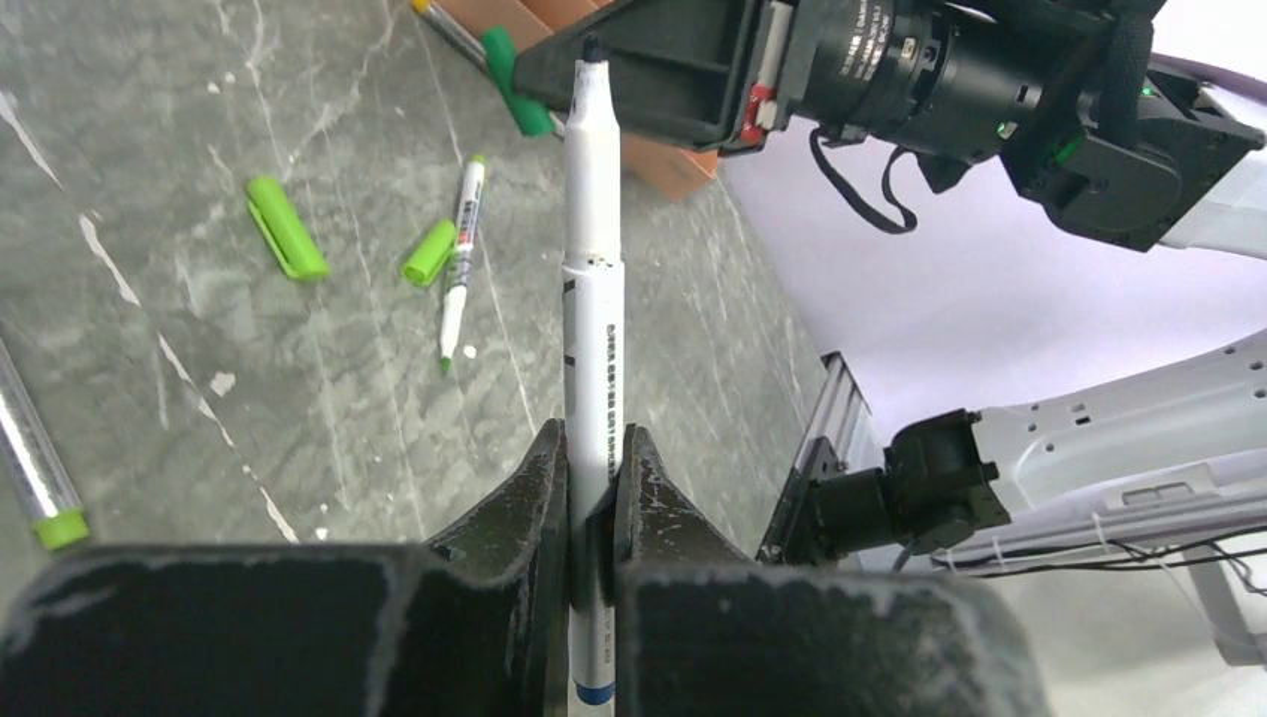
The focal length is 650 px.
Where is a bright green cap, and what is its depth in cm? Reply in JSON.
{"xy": [429, 257], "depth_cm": 29.4}
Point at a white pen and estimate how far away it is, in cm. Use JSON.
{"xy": [592, 133], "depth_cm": 10.2}
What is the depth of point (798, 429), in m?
0.606
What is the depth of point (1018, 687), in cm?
3.1
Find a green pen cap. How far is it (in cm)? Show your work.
Location: (301, 260)
Edge pixels: (253, 180), (313, 280)
Apparent size = √((313 - 253)² + (280 - 180)²) = 117 px
Real size ≈ 4.3 cm
Distance from the camera = focal length · real size / apparent size = 650 · 4.3 / 117 = 23.9 cm
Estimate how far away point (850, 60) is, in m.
0.243
